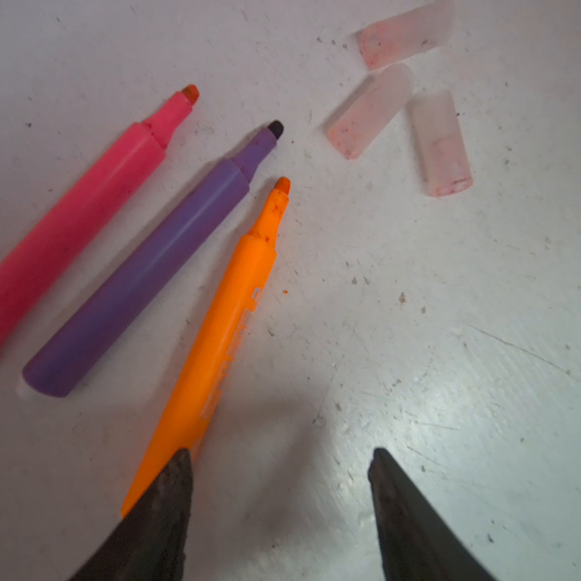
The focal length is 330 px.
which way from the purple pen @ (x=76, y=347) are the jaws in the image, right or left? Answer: right
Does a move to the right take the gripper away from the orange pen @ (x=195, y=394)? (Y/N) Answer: Y
